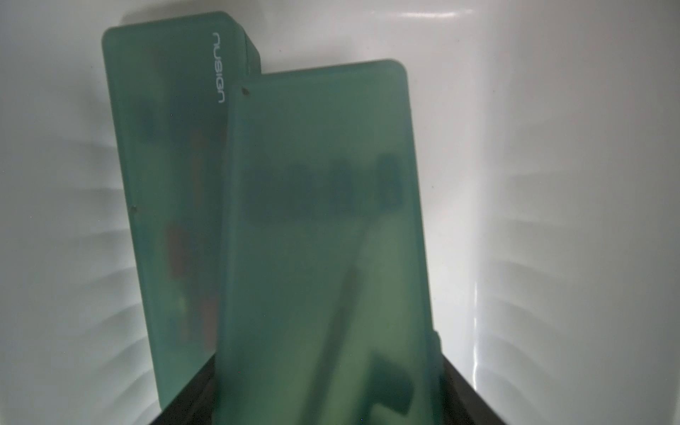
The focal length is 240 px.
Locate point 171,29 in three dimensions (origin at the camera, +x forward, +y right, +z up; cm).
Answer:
(10.4, -6.9, 7.5)

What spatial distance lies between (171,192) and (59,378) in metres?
0.096

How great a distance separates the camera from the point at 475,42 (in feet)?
0.367

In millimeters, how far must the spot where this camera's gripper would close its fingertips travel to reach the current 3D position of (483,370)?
106

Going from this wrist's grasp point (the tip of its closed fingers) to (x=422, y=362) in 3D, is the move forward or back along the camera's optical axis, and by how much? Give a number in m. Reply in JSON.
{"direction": "back", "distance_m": 0.032}

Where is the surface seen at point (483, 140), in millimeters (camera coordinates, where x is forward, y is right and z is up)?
(117, 76, 34)

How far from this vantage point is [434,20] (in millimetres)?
112

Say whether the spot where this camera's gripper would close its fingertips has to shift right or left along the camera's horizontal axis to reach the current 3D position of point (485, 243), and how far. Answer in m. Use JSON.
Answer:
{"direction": "right", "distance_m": 0.082}

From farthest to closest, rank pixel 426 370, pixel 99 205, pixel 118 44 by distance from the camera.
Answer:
1. pixel 99 205
2. pixel 118 44
3. pixel 426 370

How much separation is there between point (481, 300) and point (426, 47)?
12.7 centimetres

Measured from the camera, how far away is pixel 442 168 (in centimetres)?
12.3

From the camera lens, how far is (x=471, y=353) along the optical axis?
14.1 centimetres

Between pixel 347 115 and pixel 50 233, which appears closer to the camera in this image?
pixel 347 115

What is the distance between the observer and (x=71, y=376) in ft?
0.379

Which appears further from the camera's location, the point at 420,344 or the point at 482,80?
the point at 482,80

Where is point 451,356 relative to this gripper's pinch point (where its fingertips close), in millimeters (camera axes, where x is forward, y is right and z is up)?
(49, 73, -29)

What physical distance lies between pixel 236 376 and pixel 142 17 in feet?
0.519

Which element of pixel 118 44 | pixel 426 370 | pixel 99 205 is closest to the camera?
pixel 426 370

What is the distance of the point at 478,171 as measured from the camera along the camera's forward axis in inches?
4.68

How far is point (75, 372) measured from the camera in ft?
0.384

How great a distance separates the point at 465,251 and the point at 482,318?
3.8cm

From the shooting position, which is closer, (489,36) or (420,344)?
(420,344)

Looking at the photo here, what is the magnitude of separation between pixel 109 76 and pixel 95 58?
2.3 cm

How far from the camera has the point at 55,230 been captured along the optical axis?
109 mm

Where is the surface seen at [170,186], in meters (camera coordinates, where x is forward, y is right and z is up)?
(0.112, -0.075, 0.013)

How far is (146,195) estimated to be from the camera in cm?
11.3

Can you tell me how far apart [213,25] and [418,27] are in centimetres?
9.3
